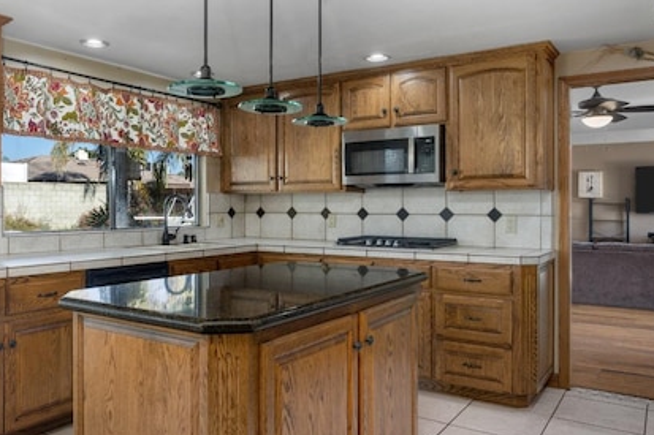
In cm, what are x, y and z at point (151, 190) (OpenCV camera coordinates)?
(-139, -21, 432)

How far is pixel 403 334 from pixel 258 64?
2.46 meters

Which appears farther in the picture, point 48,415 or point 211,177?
point 211,177

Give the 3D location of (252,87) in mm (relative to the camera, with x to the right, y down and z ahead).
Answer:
(-651, -1126, 4788)

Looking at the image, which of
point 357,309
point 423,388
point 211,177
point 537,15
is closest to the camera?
point 357,309

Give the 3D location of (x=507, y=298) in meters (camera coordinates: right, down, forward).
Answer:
(1.07, 0.48, 3.41)

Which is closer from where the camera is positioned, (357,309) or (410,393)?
(357,309)

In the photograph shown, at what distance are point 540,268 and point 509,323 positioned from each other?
403 mm

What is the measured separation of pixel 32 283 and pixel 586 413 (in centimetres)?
319

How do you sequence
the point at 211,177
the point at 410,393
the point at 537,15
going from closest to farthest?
the point at 410,393
the point at 537,15
the point at 211,177

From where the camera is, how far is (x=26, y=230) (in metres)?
3.45

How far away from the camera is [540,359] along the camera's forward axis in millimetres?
3544

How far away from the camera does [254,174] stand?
4.70 m

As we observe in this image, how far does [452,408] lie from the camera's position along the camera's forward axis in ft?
11.2

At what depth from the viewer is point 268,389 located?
1610 millimetres

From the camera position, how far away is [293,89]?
4545 millimetres

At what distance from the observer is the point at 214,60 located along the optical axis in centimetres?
392

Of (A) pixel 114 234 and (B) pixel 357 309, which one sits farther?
(A) pixel 114 234

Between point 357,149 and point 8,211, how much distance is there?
242 centimetres

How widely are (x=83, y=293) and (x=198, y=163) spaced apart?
306 centimetres

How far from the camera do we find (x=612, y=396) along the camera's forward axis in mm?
3680

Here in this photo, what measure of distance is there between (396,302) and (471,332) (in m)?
1.40

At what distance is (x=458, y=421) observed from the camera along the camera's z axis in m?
3.21
